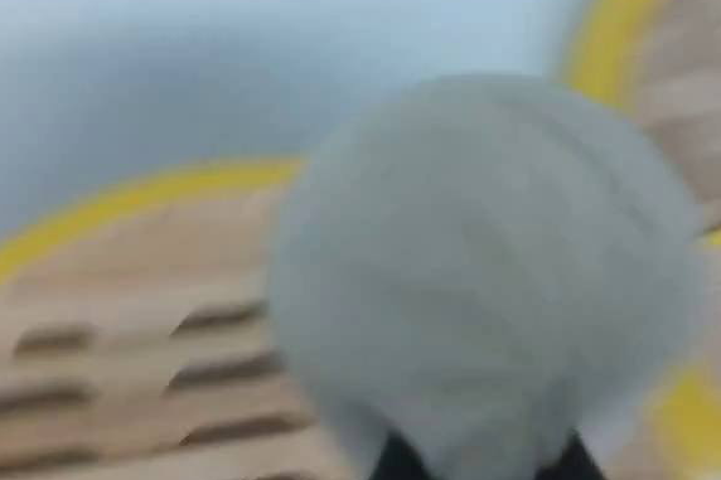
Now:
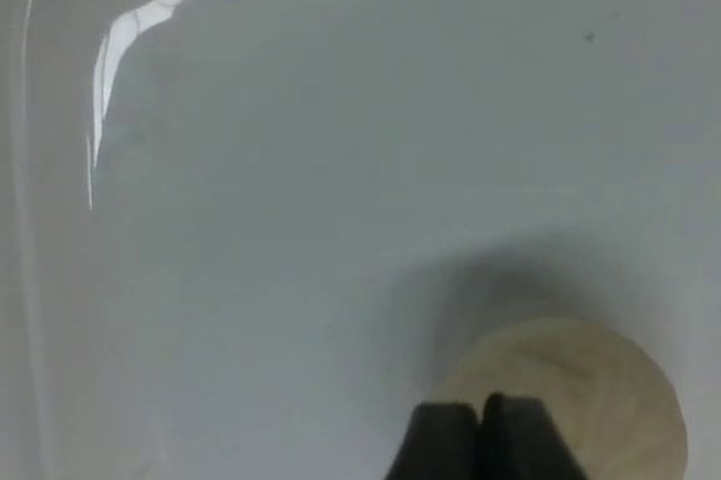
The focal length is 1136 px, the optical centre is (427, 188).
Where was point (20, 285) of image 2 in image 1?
out of view
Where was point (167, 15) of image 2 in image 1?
out of view
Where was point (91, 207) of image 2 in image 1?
out of view
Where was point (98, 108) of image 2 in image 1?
out of view
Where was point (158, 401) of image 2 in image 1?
out of view
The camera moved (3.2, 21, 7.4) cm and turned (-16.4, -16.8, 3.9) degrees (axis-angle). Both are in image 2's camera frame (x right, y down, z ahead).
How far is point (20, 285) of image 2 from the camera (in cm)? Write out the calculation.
In image 1: out of view, so can't triangulate
Depth by eye ≈ 25.8 cm
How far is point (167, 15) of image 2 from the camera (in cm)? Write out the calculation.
In image 1: out of view, so can't triangulate
Depth by eye ≈ 25.2 cm
